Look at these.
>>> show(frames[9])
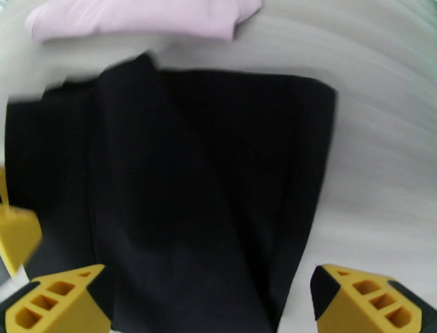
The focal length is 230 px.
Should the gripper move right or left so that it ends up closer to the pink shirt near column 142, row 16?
Left.
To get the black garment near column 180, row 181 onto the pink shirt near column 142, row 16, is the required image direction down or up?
Up.
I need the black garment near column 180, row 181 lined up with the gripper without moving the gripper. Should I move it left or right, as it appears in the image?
Right.
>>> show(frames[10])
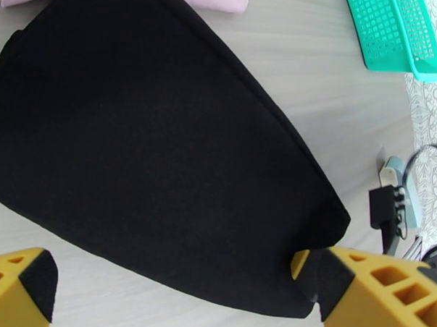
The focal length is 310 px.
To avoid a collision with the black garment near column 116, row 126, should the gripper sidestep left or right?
Right.
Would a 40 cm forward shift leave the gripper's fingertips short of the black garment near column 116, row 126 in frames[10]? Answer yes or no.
No.
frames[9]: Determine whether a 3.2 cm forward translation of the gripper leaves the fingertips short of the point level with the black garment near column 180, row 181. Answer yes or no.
Yes.
